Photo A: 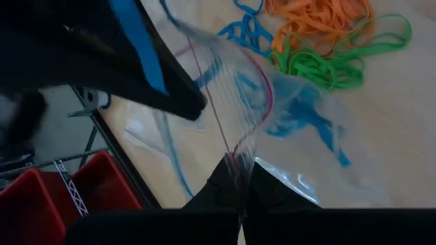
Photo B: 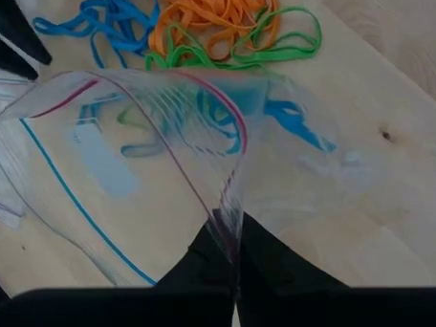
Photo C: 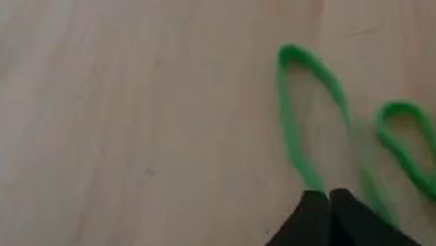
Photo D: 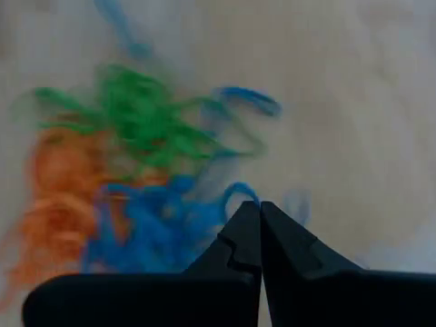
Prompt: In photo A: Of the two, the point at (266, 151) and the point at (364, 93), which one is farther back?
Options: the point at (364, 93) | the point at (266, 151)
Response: the point at (266, 151)

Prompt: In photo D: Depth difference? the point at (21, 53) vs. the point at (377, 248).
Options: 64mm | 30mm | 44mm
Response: 64mm

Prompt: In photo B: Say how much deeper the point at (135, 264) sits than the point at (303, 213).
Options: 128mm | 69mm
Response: 69mm

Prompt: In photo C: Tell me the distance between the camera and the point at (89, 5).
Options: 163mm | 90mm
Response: 163mm

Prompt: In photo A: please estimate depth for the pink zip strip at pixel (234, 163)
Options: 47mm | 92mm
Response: 92mm

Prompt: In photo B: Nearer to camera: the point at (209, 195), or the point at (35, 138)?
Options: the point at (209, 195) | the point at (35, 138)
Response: the point at (209, 195)

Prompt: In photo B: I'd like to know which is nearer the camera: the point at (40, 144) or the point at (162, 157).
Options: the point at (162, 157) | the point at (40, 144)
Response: the point at (162, 157)

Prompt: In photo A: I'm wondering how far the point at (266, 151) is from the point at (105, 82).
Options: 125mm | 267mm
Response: 267mm

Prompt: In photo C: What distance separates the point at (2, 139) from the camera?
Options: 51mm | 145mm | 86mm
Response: 145mm

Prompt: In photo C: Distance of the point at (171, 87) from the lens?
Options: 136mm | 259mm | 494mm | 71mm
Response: 136mm

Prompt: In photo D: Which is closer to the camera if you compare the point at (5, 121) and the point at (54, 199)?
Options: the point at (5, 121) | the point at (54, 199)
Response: the point at (54, 199)

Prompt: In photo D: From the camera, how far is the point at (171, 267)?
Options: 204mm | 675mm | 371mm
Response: 204mm

